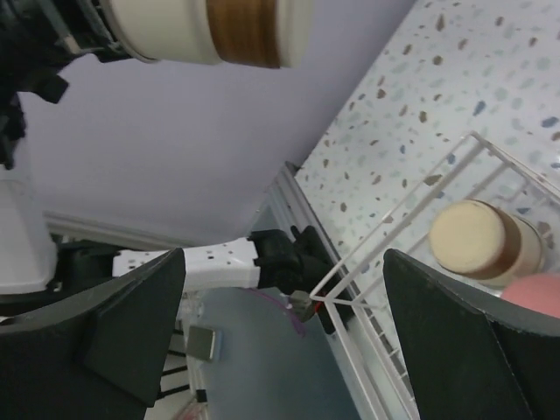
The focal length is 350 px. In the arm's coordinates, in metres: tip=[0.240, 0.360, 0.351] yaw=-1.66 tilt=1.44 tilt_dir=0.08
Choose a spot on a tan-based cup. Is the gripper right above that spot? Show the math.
Tan-based cup: pixel (481, 241)
Going straight down, the gripper lands at: (557, 329)
Error right in the picture ≈ 0.005 m, after correcting for the viewing angle (in raw pixels, the point is left of the landing spot)
Error up in the picture ≈ 0.058 m
Picture right, in the arm's axes = (cos(yaw), sin(yaw)) = (cos(-1.66), sin(-1.66)) = (-0.089, -0.996)
Picture up, in the arm's axes = (-sin(yaw), cos(yaw)) = (0.996, -0.089)
Move = error right × picture right + error up × picture up = 0.005 × (-0.089, -0.996) + 0.058 × (0.996, -0.089) = (0.057, -0.010) m
New position = tip + move = (0.240, 0.360) + (0.057, -0.010) = (0.297, 0.350) m
Distance to move = √(0.057² + (-0.010)²) = 0.058 m
Lined up (within 0.02 m)? 0.058 ≥ 0.02, so no
